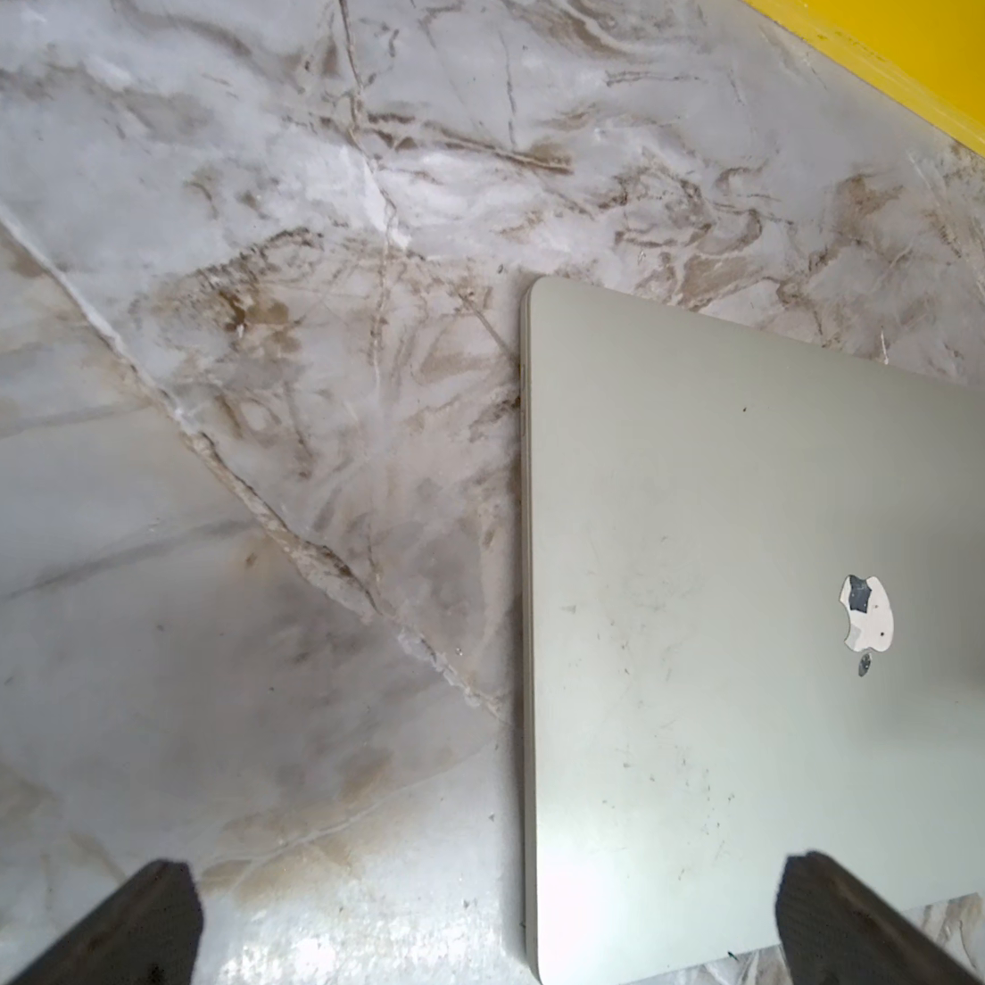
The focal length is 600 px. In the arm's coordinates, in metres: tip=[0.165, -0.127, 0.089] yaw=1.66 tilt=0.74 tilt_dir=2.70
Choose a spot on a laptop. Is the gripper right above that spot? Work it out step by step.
Laptop: at (801, 676)
Going straight down, the gripper lands at: (372, 785)
Error right in the image: about 0.166 m
Error up in the image: about 0.023 m
Image right, in the arm's axes = (cos(yaw), sin(yaw)) = (cos(1.66), sin(1.66)) = (-0.089, 0.996)
Image up, in the arm's axes = (-sin(yaw), cos(yaw)) = (-0.996, -0.089)
Move = error right * image right + error up * image up = 0.166 * (-0.089, 0.996) + 0.023 * (-0.996, -0.089) = (-0.038, 0.163) m
Goal = tip + move = (0.165, -0.127) + (-0.038, 0.163) = (0.127, 0.036) m
Length of the move = sqrt((-0.038)^2 + 0.163^2) = 0.167 m
Lined up (within 0.02 m)? 0.167 >= 0.02, so no
